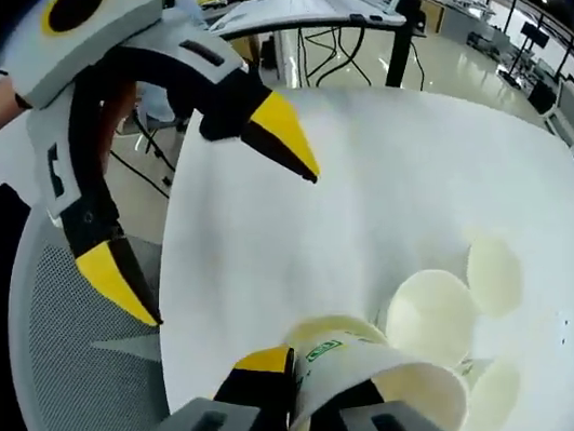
camera to the point at (419, 61) distance pls
(in centimeters)
Somewhere near 163.5 centimeters.
Camera distance of the point at (165, 282)? (in centimeters)
It's about 22.2 centimeters away.
Work out how far the point at (372, 117) is from the camera's viewpoint. (in centimeters)
It's about 30.0 centimeters away.
For this image, determine the depth of the point at (162, 163). (in centimeters)
Around 133.1 centimeters.
Tell me the distance from the viewpoint to the point at (331, 223). (in centimeters)
The depth is 23.2 centimeters.
